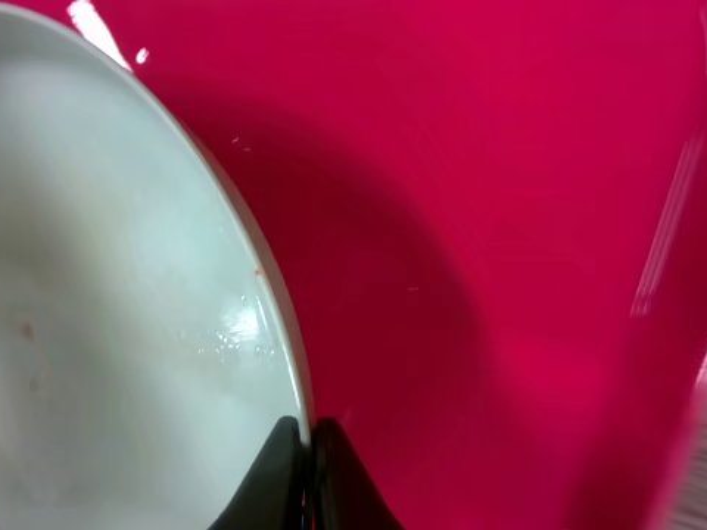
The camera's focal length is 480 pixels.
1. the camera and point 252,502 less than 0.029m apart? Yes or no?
no
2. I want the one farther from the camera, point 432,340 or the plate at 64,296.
point 432,340
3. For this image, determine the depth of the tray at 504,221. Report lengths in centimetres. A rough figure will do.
14
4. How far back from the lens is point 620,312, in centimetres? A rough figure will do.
13
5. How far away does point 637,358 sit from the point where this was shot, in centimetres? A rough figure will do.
13
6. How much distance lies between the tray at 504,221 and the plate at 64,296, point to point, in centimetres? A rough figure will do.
12
